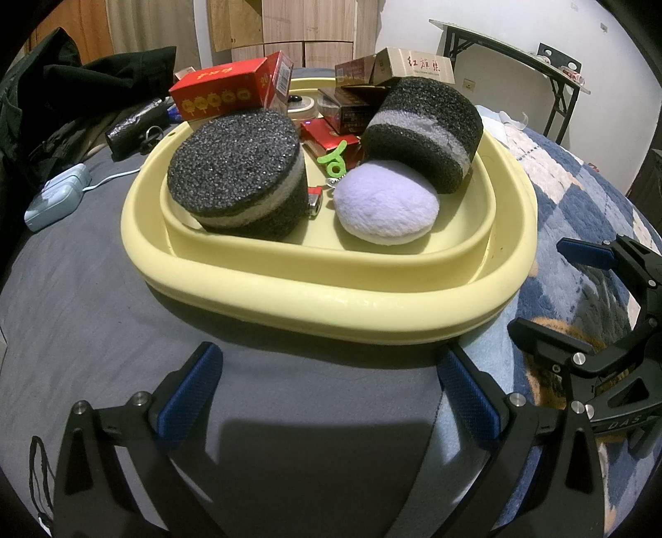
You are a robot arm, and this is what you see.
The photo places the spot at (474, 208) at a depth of 14 cm.
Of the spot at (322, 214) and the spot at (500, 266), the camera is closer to the spot at (500, 266).
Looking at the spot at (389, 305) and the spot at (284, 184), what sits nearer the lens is the spot at (389, 305).
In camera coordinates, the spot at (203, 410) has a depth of 9 cm.
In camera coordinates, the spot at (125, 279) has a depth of 12 cm.
